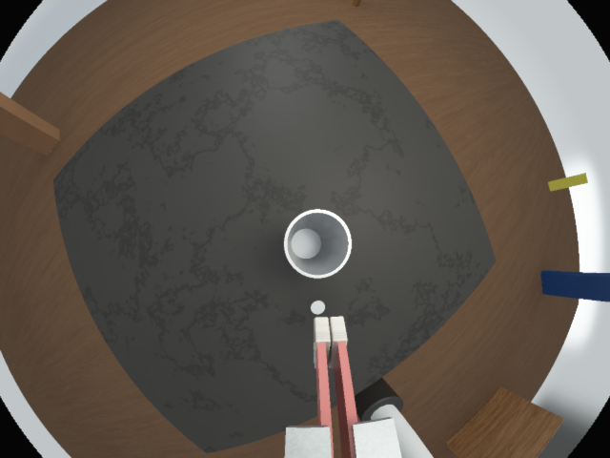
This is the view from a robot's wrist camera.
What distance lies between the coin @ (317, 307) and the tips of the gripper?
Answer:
21.2 cm
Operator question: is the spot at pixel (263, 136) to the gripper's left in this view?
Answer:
Yes
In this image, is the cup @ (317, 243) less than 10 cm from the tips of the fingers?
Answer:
No
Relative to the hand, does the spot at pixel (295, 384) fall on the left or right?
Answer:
Left
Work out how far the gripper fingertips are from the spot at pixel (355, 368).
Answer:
28.6 cm
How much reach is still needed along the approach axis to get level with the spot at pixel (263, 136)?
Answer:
27.3 cm
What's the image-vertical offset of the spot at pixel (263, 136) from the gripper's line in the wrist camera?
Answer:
8.9 cm up
